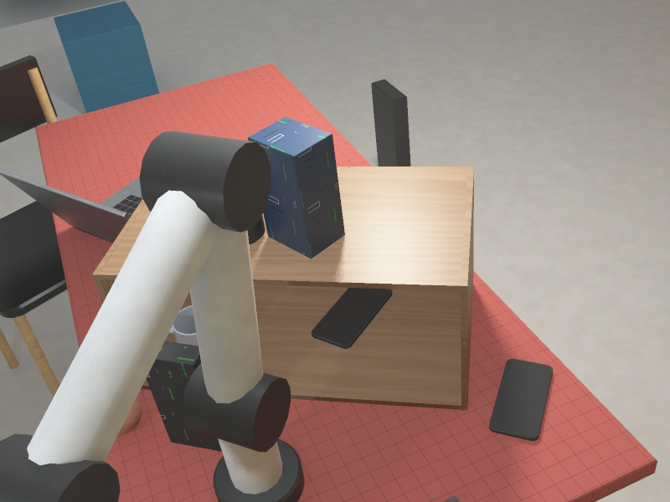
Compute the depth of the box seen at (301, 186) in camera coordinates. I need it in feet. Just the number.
3.1

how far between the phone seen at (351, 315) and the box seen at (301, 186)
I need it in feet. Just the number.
1.2

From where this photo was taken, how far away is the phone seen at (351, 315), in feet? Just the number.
4.0

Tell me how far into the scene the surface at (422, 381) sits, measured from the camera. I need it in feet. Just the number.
3.7

